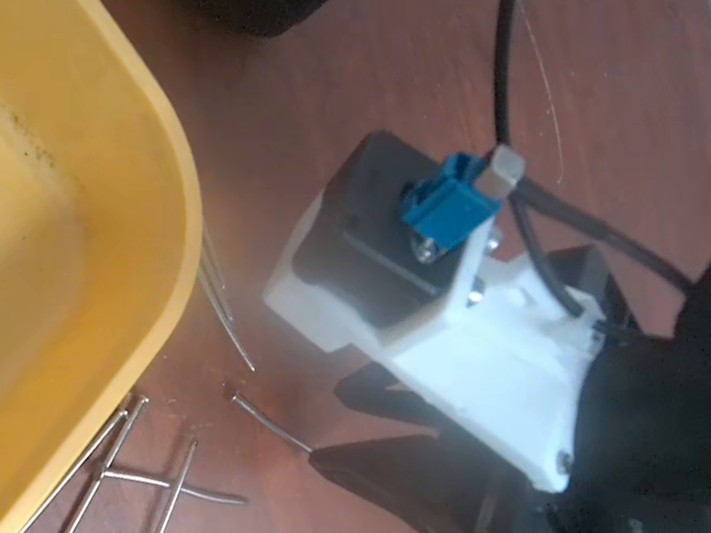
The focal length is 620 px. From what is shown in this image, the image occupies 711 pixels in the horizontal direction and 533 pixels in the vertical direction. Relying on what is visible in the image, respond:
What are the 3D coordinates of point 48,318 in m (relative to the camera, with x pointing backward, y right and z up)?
(-0.197, -0.107, -0.016)

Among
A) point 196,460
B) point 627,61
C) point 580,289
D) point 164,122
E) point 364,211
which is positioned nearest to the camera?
point 364,211

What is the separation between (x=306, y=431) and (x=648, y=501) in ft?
0.453

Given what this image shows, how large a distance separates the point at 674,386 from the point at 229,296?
151mm

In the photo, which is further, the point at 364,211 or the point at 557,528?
the point at 557,528

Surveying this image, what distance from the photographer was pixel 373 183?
15.4cm

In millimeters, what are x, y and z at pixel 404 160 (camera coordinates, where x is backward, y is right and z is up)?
(-161, 9, 23)

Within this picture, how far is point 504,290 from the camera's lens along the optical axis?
17.6 centimetres

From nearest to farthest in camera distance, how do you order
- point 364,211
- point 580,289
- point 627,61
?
point 364,211
point 580,289
point 627,61

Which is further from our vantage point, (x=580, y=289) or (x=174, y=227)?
(x=580, y=289)

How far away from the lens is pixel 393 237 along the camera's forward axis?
150mm

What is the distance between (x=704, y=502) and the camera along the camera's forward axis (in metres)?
0.167

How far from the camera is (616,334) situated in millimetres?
191

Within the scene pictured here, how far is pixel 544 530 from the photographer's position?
0.183m

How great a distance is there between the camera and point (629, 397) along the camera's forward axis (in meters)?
0.179

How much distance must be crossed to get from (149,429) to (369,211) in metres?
0.128

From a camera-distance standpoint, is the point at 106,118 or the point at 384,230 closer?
the point at 384,230

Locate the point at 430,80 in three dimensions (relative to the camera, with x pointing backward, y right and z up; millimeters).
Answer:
(-365, 33, 89)

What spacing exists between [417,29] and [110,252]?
0.736 ft

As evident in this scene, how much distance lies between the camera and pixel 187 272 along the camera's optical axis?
16.7 cm

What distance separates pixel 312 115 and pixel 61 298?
14.9cm

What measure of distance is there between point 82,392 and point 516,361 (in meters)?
0.112

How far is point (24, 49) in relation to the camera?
0.570ft
